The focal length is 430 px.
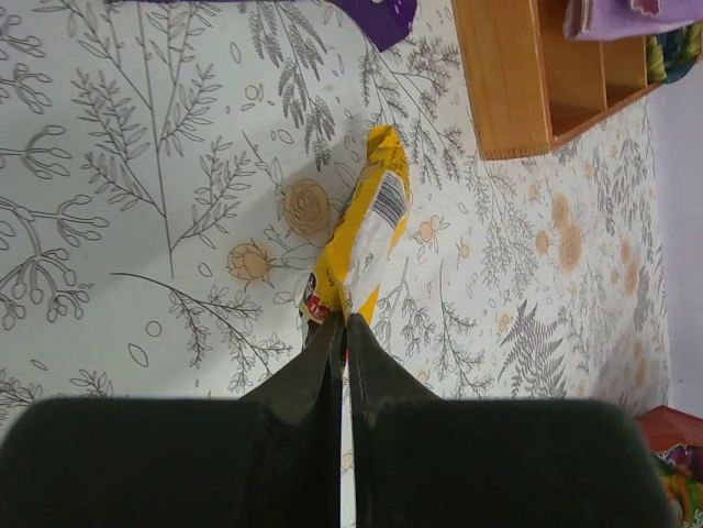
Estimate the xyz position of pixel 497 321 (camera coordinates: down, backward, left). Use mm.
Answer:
(39, -324, -109)

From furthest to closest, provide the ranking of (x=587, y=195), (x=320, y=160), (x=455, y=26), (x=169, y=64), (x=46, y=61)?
(x=587, y=195) > (x=455, y=26) > (x=320, y=160) > (x=169, y=64) > (x=46, y=61)

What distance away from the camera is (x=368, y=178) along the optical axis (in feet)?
0.596

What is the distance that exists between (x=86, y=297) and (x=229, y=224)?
60 millimetres

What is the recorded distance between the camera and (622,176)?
45.5 centimetres

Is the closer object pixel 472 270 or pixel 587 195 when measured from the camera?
pixel 472 270

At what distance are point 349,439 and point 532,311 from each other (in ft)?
0.664

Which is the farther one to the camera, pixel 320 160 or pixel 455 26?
pixel 455 26

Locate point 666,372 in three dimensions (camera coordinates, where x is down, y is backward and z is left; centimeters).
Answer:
(15.3, -63.4, -46.9)

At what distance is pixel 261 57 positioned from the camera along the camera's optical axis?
0.606 feet

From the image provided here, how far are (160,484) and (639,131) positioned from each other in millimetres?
586

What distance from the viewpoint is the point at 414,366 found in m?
0.268

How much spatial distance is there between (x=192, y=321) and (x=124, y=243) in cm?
4.1

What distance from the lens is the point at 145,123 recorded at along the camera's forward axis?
0.519 ft

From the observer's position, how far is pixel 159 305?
16.8cm

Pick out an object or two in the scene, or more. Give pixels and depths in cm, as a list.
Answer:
- yellow packet [367,226]: 15.8 cm

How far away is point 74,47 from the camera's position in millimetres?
142

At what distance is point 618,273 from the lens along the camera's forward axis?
1.562ft
